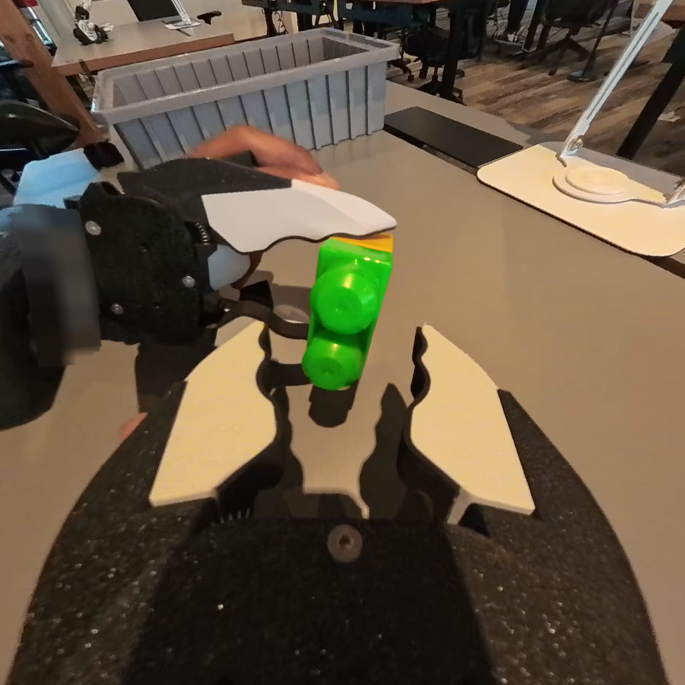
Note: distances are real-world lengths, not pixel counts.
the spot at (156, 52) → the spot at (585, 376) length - 194.4 centimetres
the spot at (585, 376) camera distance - 20.3 centimetres
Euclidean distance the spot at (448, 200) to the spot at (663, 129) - 308.3 centimetres
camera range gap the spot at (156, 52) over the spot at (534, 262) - 98.8 centimetres
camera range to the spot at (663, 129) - 206.3 centimetres
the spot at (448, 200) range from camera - 35.0 centimetres
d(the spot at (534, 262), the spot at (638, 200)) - 16.1 centimetres
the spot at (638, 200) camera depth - 31.0 centimetres
